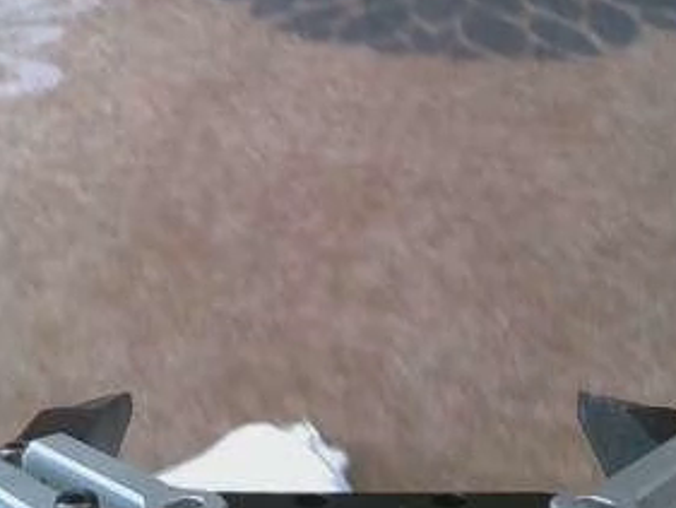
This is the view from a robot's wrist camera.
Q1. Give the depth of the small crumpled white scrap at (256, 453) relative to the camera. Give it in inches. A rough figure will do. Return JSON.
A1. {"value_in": 10}

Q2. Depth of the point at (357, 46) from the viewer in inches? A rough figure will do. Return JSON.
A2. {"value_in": 19}

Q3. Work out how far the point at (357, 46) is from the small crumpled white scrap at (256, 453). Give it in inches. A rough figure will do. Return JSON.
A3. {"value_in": 11}

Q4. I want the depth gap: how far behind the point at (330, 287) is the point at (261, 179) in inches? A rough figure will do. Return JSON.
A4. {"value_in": 2}

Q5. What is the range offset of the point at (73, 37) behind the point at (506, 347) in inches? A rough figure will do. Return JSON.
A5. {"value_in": 7}

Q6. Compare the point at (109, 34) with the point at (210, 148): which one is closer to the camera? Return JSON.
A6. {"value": "point at (210, 148)"}

